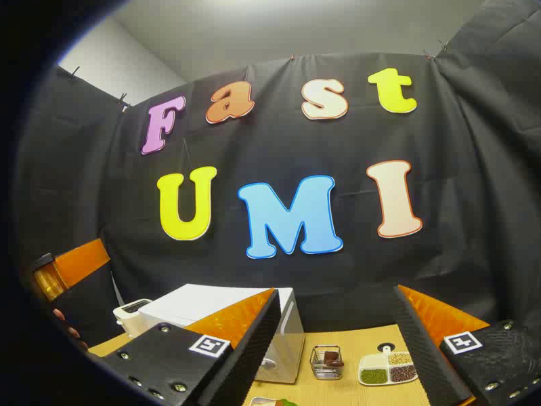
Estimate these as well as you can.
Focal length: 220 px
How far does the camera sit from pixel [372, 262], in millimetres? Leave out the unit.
653
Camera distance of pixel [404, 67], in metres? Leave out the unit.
0.654
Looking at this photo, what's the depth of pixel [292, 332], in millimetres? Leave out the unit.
509
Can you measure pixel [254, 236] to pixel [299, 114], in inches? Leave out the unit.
21.3
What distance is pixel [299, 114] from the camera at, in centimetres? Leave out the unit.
76.4
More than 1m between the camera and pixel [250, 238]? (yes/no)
No
